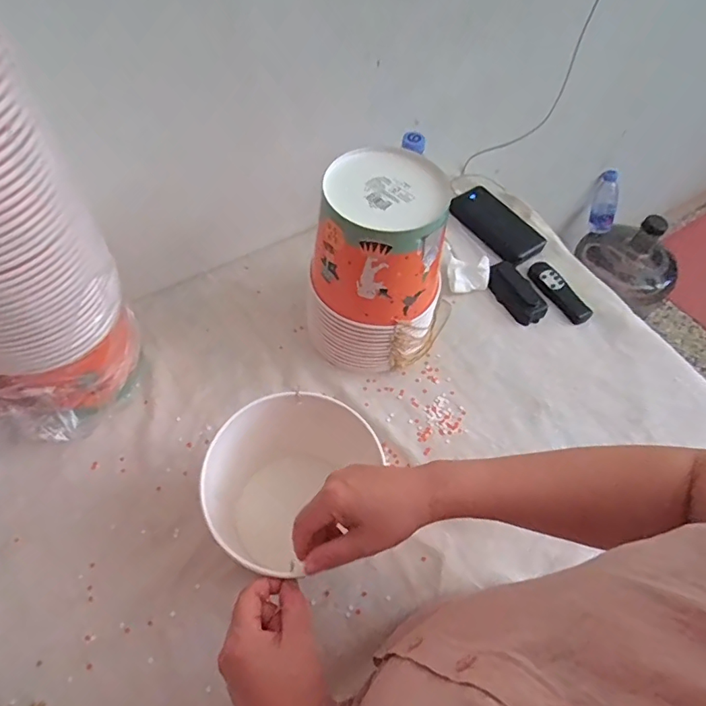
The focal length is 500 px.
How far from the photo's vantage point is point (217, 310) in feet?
2.267

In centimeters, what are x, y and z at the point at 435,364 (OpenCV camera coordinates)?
(11.1, 1.6, 67.2)

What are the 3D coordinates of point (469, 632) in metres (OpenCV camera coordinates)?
(0.072, 0.172, 0.308)

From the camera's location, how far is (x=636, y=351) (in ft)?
2.304

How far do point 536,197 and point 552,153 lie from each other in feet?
0.497

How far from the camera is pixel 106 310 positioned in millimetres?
496

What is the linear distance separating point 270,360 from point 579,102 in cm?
97.6

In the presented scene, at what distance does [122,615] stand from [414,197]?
50.7 centimetres

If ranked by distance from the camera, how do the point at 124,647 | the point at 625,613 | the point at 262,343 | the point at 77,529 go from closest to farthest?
the point at 625,613
the point at 124,647
the point at 77,529
the point at 262,343

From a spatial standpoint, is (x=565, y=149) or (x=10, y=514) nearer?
(x=10, y=514)

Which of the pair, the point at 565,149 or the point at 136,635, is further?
the point at 565,149

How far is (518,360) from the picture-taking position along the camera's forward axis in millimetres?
689

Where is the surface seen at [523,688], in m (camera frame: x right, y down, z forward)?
(0.077, 0.153, 0.228)

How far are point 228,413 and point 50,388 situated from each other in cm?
19.3

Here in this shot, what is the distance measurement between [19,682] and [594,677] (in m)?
0.494

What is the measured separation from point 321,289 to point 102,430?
0.305 metres

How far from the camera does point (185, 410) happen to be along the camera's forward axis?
613 millimetres

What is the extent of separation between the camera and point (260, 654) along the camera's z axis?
351 mm

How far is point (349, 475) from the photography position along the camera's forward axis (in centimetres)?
40.1

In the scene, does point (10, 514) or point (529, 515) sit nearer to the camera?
point (529, 515)

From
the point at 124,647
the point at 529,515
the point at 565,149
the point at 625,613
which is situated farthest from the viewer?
the point at 565,149

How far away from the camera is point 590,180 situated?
131.7cm

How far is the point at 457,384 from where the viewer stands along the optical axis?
2.164 feet
